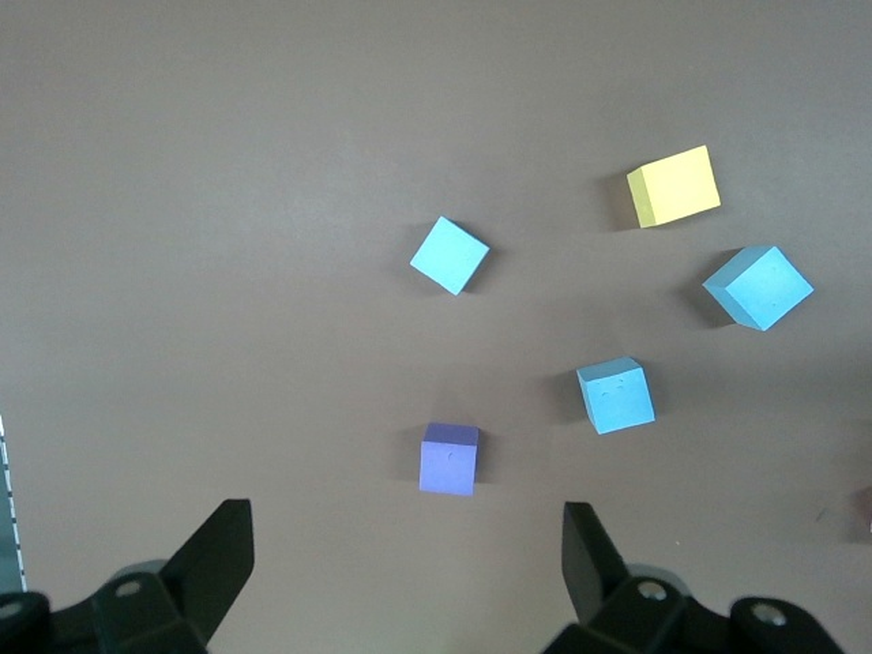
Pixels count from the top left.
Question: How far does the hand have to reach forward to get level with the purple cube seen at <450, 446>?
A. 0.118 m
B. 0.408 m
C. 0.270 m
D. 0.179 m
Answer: B.

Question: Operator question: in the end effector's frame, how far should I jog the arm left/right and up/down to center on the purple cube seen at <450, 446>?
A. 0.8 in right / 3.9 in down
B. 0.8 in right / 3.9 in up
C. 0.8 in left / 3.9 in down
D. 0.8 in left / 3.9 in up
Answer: A.

